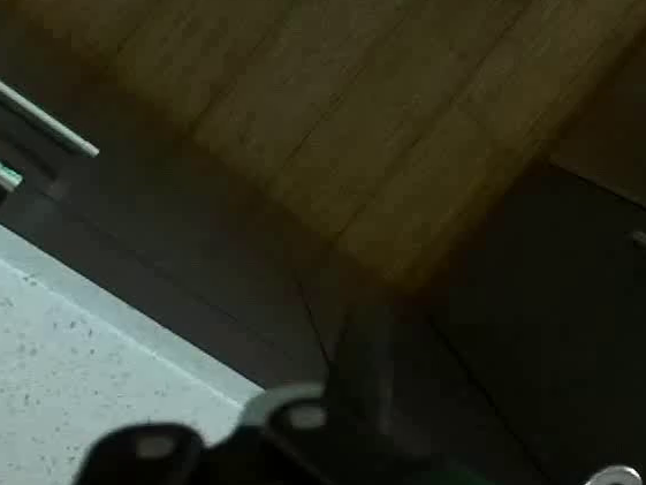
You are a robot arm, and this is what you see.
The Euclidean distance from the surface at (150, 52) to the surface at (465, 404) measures 0.66m.
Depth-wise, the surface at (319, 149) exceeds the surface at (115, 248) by 0.76m.
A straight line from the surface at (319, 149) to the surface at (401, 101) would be 0.14m long.
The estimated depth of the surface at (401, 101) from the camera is 1.28m.
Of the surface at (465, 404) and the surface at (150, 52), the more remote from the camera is the surface at (150, 52).
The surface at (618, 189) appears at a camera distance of 1.09m.
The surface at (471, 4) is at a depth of 1.26m.
